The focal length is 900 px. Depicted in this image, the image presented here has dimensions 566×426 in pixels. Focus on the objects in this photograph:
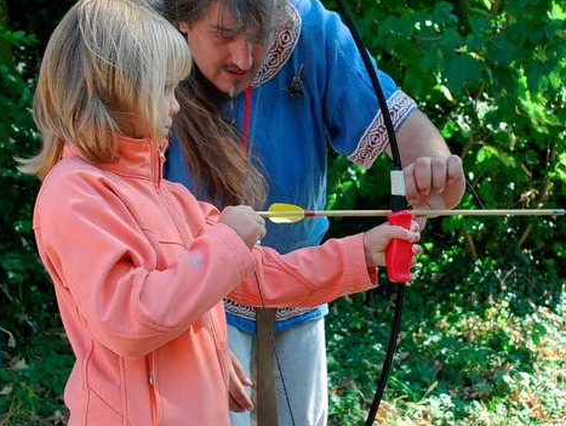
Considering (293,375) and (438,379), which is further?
(438,379)

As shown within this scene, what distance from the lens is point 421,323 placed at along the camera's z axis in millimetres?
5146

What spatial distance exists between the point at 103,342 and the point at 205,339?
0.22 m

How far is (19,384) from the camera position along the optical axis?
12.7 feet

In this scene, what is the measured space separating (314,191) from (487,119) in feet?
8.11

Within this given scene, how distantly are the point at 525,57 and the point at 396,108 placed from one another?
6.66 feet

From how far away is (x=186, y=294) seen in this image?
1.31 meters

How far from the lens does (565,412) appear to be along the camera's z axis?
157 inches

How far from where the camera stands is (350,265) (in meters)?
1.75

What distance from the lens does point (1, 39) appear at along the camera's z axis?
14.5 feet

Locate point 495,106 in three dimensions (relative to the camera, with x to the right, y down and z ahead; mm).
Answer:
(1127, -566, 4818)

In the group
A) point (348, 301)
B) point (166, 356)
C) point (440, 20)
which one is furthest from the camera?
point (348, 301)

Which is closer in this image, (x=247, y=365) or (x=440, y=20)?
(x=247, y=365)

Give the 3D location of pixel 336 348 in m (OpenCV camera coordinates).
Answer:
(0.28, 0.72, 4.75)

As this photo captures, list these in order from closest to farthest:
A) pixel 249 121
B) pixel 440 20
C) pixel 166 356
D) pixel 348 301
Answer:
1. pixel 166 356
2. pixel 249 121
3. pixel 440 20
4. pixel 348 301

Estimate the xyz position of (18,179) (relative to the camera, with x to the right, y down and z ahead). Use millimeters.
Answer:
(-1284, -165, 4377)

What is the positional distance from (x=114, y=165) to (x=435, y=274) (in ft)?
15.5

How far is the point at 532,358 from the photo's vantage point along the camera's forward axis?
4.51m

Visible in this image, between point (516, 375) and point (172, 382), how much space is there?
10.3 feet

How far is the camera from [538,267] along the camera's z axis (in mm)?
6208

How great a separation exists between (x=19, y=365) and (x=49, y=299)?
22.5 inches

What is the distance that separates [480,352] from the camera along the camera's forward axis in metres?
4.50

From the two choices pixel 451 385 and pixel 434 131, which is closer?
pixel 434 131
